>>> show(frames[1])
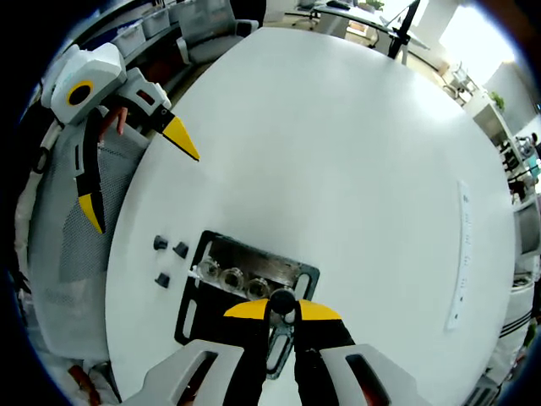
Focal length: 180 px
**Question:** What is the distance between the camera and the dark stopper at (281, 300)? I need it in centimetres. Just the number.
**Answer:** 11.4

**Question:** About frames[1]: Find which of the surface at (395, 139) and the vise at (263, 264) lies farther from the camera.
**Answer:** surface at (395, 139)

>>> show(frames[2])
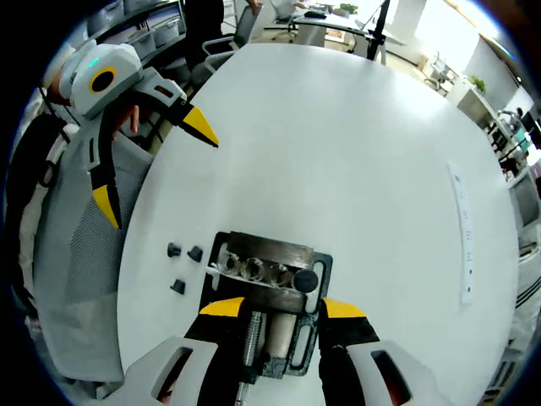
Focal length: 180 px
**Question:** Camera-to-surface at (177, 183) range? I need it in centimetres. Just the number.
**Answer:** 23.4

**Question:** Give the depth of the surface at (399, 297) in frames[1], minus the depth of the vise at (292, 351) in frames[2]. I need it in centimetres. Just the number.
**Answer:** 2.7

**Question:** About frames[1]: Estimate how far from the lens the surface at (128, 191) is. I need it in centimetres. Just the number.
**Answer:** 20.8

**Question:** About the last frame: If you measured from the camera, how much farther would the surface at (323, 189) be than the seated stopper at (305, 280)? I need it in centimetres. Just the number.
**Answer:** 9.5

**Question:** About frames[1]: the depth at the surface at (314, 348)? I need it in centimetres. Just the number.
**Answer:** 5.8

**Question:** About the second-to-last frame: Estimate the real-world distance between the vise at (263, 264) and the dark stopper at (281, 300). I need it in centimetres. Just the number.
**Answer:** 4.2

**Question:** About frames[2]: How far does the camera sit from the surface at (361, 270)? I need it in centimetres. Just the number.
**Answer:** 19.4

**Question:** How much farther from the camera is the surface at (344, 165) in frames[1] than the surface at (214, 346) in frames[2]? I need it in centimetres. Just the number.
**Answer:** 16.4

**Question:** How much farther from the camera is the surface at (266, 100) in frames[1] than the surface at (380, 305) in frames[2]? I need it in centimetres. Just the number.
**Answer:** 6.9

